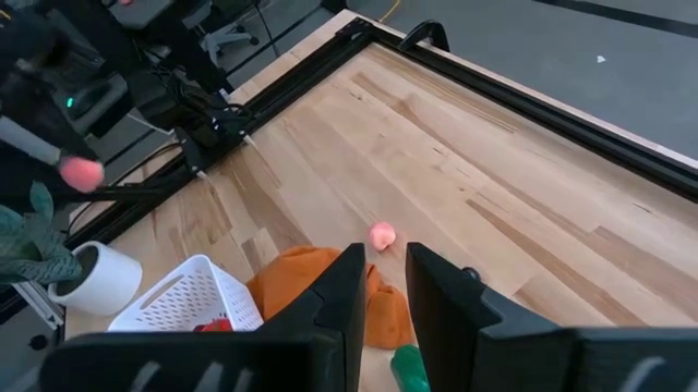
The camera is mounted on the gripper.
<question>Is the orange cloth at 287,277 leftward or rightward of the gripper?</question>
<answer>Left, judging by the image.</answer>
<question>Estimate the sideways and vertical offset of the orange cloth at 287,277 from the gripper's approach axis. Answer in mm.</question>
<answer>Go 91 mm to the left and 179 mm down.</answer>
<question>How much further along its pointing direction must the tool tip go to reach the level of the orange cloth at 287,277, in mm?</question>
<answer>Around 259 mm to go.</answer>
